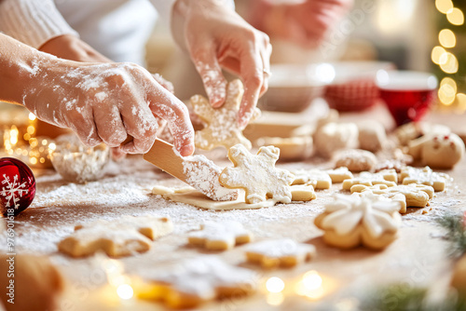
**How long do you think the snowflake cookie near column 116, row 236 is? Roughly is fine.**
0.10 m.

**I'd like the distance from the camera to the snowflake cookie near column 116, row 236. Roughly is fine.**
0.70 m.

